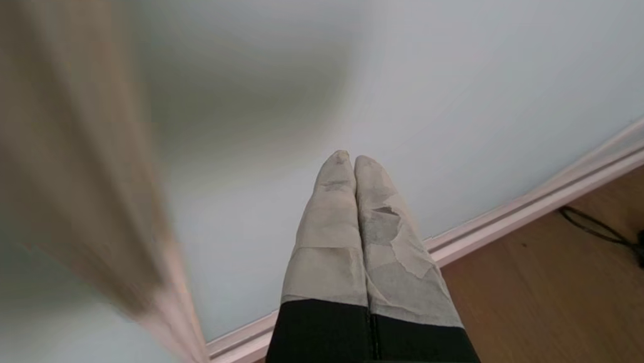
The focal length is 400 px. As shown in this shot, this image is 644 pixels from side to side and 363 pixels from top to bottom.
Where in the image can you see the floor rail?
[537,202]

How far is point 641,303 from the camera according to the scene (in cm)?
89.3

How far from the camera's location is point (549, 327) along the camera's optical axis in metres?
0.86

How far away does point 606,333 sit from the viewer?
86.5 centimetres

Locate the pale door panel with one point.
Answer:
[475, 88]

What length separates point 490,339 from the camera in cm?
83.2

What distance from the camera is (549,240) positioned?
934mm

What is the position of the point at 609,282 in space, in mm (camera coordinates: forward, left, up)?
(911, -647, -227)

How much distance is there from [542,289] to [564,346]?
4.72 inches

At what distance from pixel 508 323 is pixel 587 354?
0.17m

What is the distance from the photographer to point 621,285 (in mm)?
908

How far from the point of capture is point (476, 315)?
2.782 ft

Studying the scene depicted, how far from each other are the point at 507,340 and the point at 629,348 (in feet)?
0.89

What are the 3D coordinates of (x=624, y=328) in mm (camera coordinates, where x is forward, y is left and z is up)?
(874, -655, -317)

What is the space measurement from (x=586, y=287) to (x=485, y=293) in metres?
0.24

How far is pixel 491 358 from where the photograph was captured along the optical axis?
81.0 centimetres
